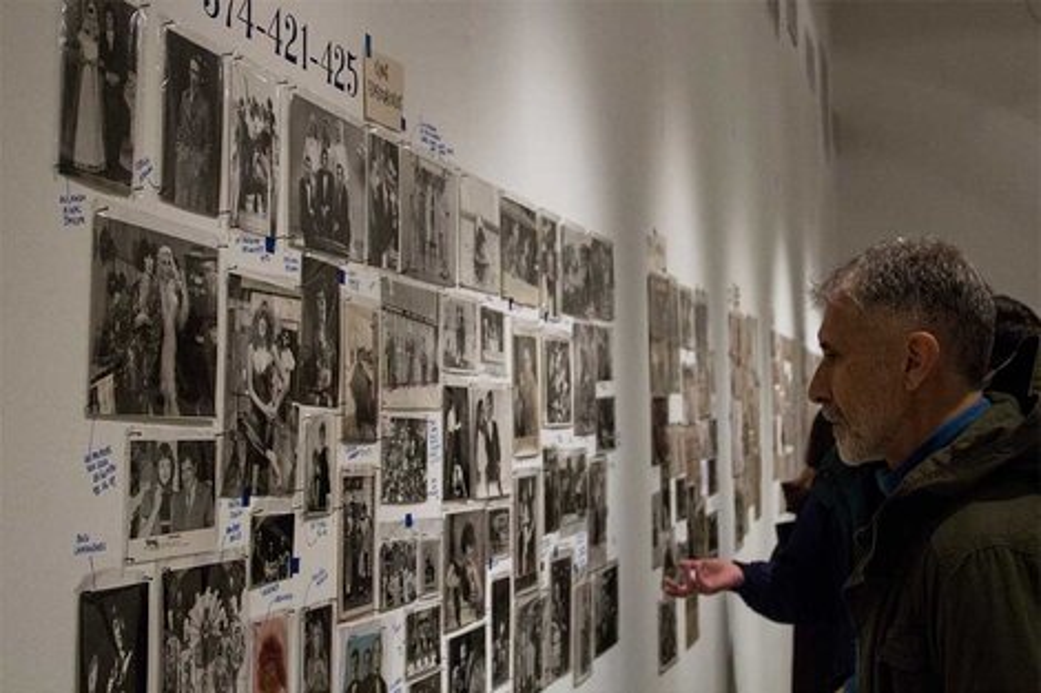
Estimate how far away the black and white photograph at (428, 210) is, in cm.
251.0
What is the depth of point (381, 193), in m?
2.33
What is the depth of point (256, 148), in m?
1.92
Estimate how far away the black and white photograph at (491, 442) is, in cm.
281.6
